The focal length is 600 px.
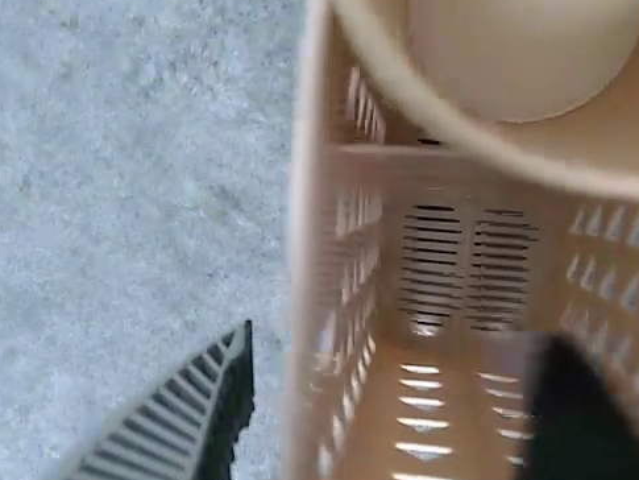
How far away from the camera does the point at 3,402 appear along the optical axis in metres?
0.246

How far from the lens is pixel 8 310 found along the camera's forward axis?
0.777 ft

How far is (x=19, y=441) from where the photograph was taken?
0.249m

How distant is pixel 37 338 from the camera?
23.8 cm
